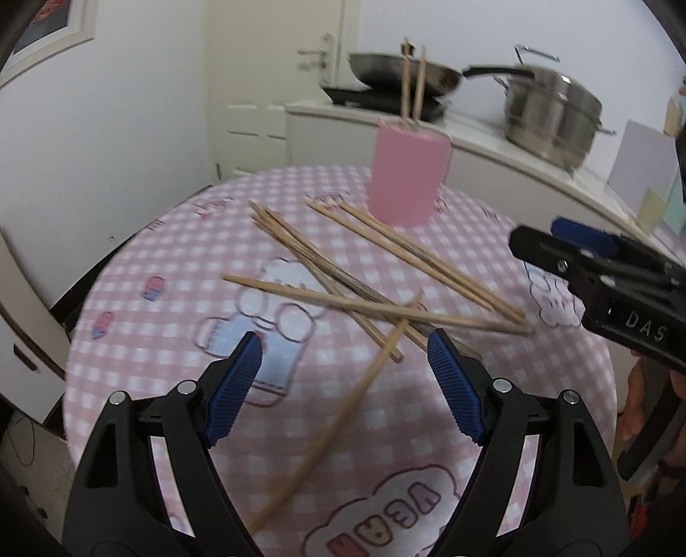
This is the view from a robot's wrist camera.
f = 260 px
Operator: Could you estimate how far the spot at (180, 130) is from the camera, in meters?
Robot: about 1.188 m
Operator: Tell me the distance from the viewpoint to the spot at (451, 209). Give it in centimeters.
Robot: about 33.8 cm
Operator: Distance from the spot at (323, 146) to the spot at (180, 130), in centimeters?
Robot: about 121.2 cm
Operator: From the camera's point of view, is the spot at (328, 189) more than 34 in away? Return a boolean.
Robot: false
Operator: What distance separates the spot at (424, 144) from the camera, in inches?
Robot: about 8.9 in
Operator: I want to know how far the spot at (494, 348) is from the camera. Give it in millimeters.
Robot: about 179 mm
